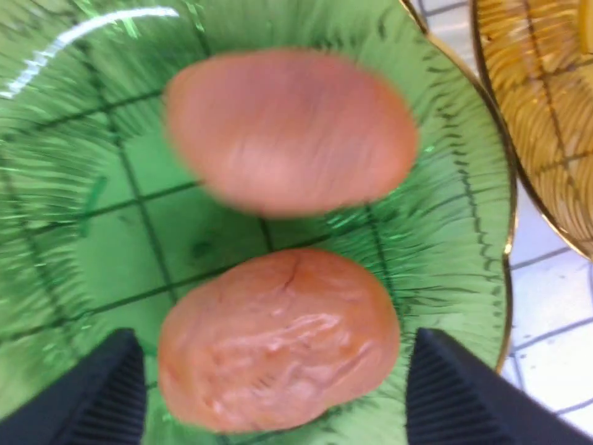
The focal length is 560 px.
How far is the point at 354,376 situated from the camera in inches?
7.65

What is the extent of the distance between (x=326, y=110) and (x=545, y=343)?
0.18 metres

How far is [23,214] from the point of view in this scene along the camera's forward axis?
21.9cm

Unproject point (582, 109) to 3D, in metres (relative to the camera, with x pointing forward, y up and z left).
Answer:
(0.267, 0.052, -0.132)

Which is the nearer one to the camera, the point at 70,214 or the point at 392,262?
the point at 70,214

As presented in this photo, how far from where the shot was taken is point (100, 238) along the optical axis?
0.748ft

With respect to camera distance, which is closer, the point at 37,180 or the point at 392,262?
the point at 37,180

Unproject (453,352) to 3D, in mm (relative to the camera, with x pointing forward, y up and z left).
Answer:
(102, -23, -28)

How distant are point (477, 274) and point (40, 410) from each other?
19.8 cm

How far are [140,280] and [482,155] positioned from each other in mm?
150

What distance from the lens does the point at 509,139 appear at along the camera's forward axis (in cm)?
21.9

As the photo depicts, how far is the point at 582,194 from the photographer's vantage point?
266 millimetres

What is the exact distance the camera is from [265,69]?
182mm

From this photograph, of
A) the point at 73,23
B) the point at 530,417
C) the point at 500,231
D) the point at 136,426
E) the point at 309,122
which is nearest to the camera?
the point at 530,417

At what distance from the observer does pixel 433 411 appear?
103 millimetres

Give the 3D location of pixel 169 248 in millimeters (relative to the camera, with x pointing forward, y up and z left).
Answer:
(234, -11, 54)

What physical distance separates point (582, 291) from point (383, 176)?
5.74 inches

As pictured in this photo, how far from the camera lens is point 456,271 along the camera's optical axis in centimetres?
24.6

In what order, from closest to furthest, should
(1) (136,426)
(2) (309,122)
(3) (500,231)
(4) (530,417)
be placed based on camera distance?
1. (4) (530,417)
2. (1) (136,426)
3. (2) (309,122)
4. (3) (500,231)

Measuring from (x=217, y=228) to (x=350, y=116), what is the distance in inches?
3.32

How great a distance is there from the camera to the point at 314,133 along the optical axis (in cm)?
18.3

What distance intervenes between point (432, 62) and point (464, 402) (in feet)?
0.53

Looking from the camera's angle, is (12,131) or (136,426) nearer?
(136,426)
